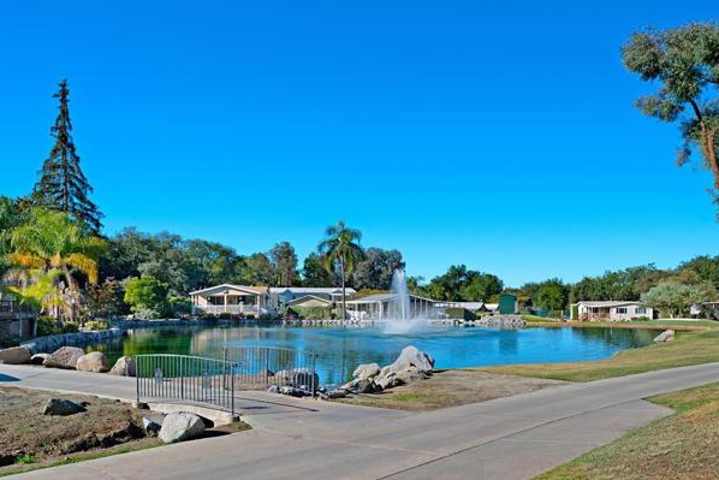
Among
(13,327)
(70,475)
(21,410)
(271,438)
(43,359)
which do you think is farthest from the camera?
(13,327)

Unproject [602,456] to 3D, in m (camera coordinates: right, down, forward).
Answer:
(3.11, 2.76, 8.06)

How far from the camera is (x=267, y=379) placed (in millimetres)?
18570

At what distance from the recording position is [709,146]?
13.3 m

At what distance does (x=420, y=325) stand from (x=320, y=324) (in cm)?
1365

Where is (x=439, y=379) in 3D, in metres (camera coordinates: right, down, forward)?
(2.38, 4.14, 18.77)

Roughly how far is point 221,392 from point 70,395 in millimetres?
3514

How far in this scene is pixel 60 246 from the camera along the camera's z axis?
4947 centimetres

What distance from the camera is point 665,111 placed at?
15.2 metres

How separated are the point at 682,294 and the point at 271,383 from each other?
7475 centimetres

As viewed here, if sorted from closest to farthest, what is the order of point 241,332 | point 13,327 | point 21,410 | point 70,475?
point 70,475 < point 21,410 < point 13,327 < point 241,332

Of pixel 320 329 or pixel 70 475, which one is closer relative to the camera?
pixel 70 475

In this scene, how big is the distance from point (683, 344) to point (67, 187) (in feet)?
215

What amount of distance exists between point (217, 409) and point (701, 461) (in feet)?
27.5

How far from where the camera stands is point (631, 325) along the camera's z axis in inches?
2797

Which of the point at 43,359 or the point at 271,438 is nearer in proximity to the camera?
the point at 271,438

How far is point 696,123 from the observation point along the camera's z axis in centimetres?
1522

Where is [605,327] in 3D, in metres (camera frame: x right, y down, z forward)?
(27.81, 9.93, 71.48)

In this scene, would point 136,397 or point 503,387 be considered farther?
point 503,387

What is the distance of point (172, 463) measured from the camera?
346 inches

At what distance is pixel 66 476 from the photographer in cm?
811

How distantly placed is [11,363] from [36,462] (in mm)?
14882

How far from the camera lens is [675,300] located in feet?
261
